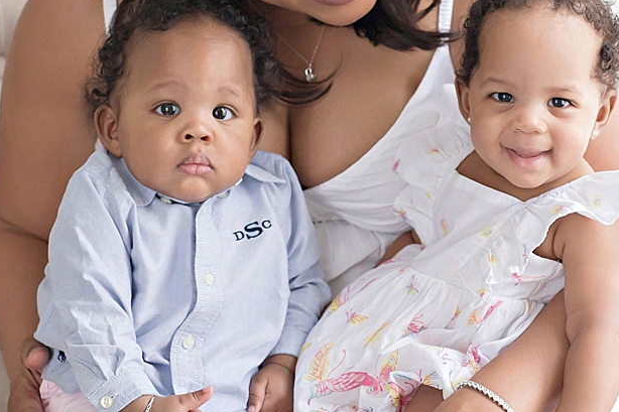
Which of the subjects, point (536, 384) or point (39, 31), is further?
point (39, 31)

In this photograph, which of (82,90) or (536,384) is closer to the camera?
(536,384)

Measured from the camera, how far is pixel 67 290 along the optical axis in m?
1.34

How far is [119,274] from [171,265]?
2.8 inches

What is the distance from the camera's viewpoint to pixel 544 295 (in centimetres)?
134

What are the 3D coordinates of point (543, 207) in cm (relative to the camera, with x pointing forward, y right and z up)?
(129, 25, 0)

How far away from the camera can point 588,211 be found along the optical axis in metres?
1.27

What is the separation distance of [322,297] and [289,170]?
16 centimetres

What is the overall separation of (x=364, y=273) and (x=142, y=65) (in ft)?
1.25

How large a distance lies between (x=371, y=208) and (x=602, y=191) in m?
0.33

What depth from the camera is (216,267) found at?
1.40 metres

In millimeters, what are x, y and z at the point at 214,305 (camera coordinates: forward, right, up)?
(1389, -107, -113)

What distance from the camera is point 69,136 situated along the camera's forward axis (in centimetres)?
157

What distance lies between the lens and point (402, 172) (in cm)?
148

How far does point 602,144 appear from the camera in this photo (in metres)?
1.45

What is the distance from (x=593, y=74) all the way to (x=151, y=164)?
49 cm

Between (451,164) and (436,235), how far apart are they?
9 cm

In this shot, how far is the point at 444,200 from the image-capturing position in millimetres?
1421

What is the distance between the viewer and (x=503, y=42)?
1.28m

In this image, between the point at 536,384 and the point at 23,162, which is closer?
the point at 536,384

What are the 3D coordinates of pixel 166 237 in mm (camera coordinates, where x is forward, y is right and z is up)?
(1391, -160, -35)
